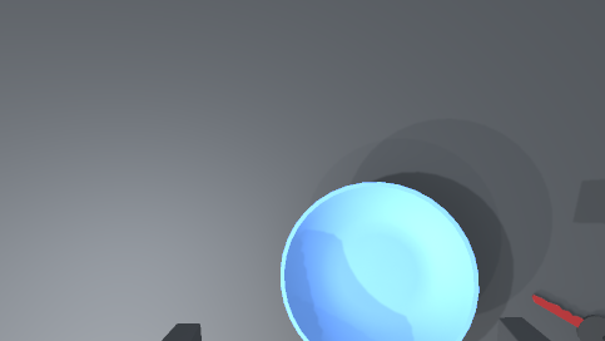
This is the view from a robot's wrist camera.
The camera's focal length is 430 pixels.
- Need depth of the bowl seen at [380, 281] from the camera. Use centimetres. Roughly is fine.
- 30 centimetres
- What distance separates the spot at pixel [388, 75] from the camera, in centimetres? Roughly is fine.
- 31 centimetres
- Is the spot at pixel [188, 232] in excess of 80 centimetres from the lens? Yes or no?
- No
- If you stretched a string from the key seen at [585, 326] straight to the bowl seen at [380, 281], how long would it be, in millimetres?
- 137 millimetres
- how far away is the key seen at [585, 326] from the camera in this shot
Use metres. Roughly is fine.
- 0.27 metres
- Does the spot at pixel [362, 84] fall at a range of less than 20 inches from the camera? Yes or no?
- Yes
